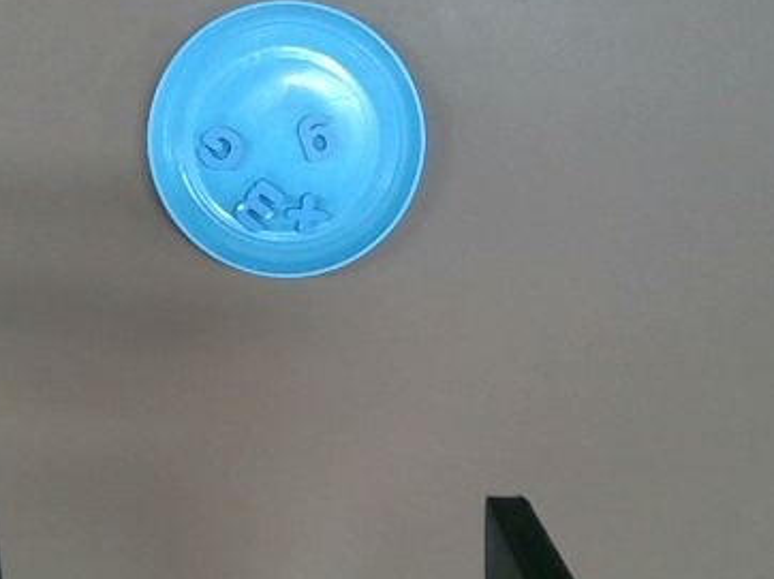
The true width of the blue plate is 19.7 cm.
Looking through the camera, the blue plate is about 60.5 cm away.
